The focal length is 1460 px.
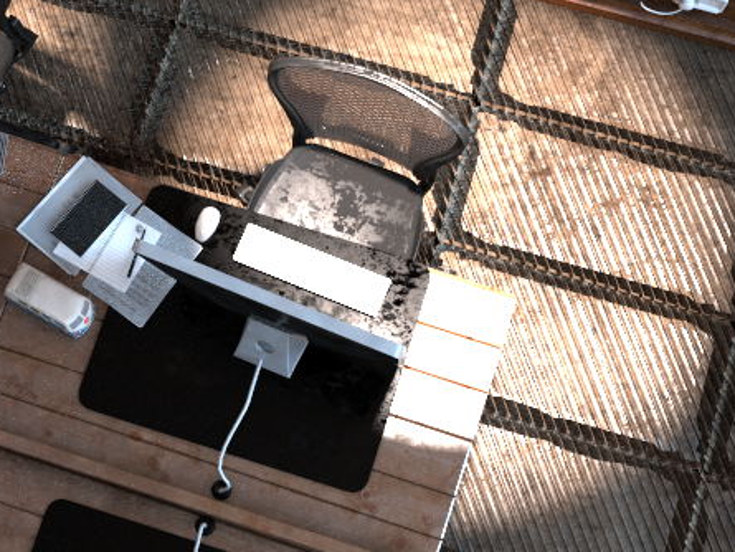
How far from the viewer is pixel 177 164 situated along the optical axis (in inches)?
198

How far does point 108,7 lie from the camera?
5164mm

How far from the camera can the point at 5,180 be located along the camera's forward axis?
13.8ft

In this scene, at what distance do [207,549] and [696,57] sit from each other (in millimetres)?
2515

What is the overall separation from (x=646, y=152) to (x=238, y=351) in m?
1.81

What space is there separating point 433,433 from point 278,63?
1.10m

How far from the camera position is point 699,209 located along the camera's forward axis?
507 centimetres

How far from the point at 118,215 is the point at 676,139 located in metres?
2.03

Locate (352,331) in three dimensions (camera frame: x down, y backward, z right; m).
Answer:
(0.13, -3.56, -0.04)

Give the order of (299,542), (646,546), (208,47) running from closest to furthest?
(299,542) < (646,546) < (208,47)

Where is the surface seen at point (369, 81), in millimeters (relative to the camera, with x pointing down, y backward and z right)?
(-527, -4028, 2)

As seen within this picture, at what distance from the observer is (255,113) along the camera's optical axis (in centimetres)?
508

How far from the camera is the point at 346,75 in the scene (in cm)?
403

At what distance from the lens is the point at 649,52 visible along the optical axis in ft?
17.1

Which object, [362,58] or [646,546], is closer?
[646,546]

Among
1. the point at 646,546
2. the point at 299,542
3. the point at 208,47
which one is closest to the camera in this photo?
the point at 299,542

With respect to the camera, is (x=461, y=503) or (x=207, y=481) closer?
(x=207, y=481)

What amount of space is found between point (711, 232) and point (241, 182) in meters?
1.60

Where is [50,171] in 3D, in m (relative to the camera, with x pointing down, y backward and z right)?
(-0.30, -4.21, -0.92)

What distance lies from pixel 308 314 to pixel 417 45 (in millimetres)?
1863

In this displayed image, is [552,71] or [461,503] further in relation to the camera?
[552,71]

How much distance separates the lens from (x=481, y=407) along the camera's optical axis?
4096 mm

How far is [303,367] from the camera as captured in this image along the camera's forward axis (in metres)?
4.09
